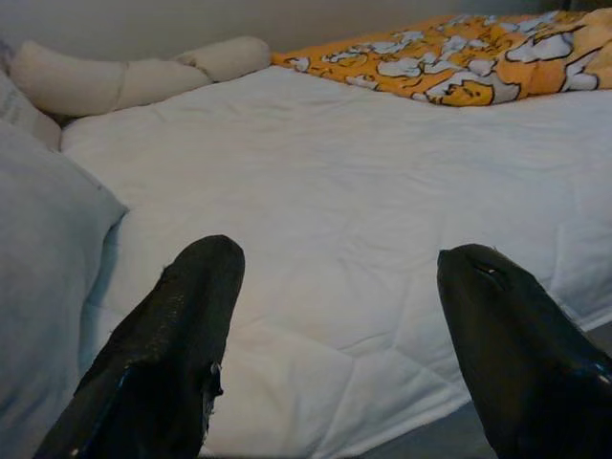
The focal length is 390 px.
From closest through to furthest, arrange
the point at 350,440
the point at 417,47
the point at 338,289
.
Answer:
the point at 350,440 < the point at 338,289 < the point at 417,47

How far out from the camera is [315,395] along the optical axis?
33.2cm

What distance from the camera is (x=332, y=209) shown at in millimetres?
529

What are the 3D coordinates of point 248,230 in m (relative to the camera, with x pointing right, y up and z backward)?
(-0.081, -0.001, -0.513)

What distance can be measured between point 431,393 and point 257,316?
6.96 inches

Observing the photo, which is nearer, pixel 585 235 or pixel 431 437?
pixel 431 437

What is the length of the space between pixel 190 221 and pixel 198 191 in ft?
0.304

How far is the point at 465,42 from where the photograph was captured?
121.1cm

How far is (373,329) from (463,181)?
0.292 meters

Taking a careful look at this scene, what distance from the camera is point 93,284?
1.469 ft

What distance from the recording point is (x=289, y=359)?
0.346 metres

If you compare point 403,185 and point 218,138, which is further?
point 218,138

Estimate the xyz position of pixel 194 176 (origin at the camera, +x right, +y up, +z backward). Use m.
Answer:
(-0.202, 0.094, -0.685)

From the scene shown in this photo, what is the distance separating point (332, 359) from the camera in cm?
34.9

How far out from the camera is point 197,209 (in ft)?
1.902

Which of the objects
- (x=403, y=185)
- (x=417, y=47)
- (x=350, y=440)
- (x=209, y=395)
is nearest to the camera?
(x=209, y=395)

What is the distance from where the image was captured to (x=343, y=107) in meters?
0.883

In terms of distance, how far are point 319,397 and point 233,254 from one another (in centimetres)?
27.3

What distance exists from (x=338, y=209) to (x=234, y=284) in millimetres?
436

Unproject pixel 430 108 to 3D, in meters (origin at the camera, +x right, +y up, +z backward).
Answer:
(0.249, 0.250, -0.799)

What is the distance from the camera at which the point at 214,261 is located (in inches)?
3.38

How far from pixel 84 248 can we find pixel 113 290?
0.056 m

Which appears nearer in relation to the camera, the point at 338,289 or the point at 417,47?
the point at 338,289
